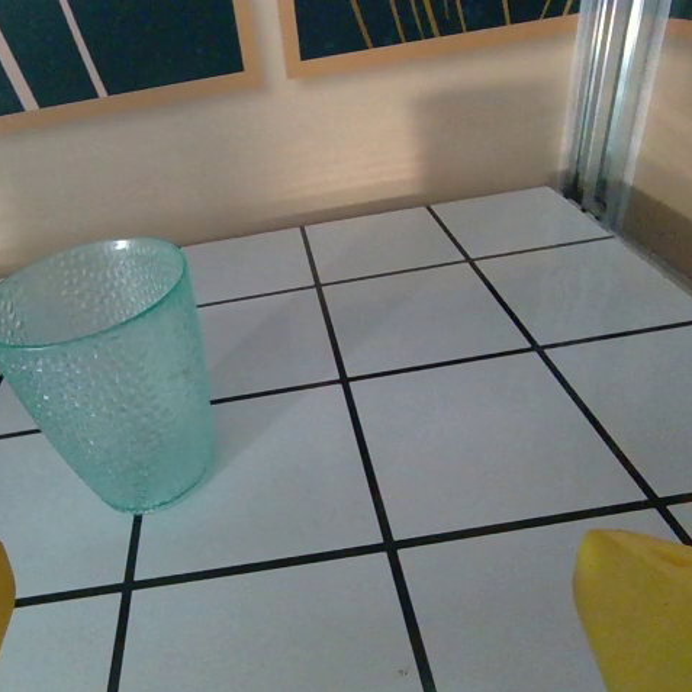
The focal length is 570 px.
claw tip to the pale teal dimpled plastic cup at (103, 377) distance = 4 inches
